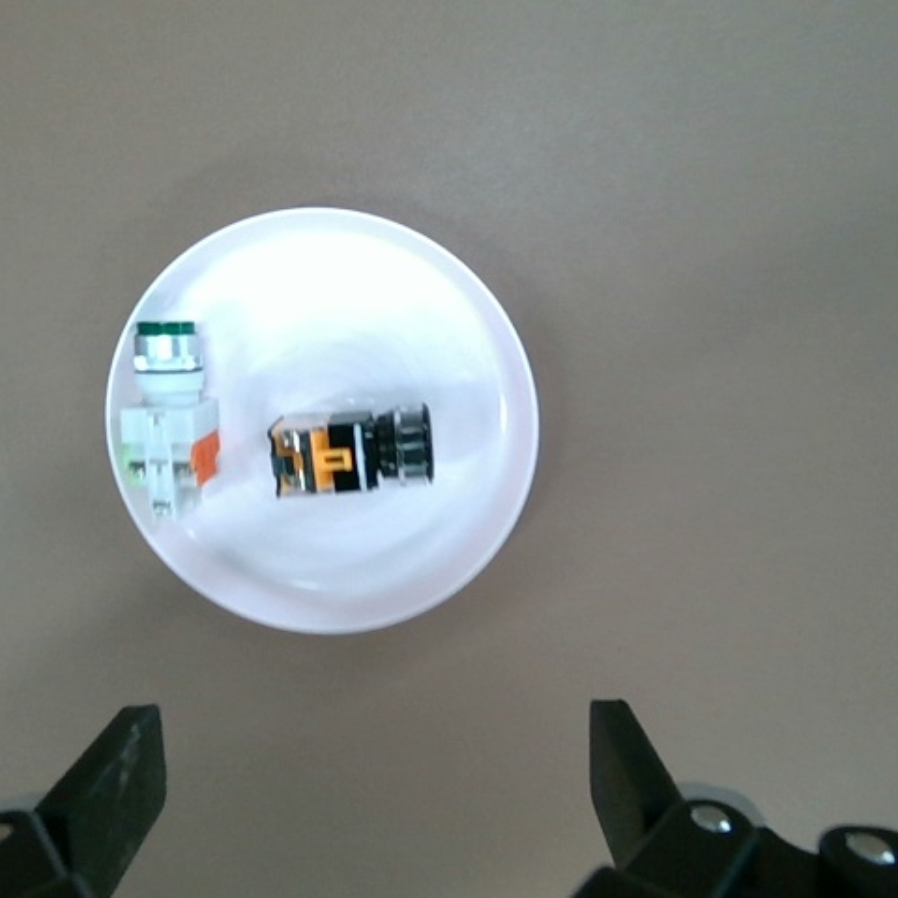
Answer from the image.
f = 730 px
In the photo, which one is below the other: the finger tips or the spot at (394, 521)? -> the finger tips
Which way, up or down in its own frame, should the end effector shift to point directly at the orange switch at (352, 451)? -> up
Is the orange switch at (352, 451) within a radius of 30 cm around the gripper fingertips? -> yes
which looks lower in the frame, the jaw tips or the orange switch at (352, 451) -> the jaw tips
